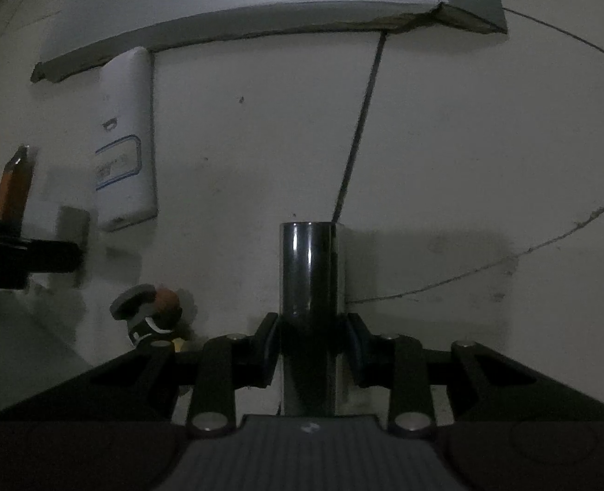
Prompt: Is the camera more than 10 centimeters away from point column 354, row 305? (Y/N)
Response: Y

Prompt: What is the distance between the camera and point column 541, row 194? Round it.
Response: 16 centimeters

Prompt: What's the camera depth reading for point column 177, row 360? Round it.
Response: 9 centimeters

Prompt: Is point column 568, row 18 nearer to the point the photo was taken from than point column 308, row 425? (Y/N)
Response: N

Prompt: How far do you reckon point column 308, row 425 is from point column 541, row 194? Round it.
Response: 19 centimeters

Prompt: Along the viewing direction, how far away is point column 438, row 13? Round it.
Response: 17 centimeters

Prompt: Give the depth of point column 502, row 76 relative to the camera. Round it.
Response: 16 centimeters

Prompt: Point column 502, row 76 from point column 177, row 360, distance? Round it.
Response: 22 centimeters

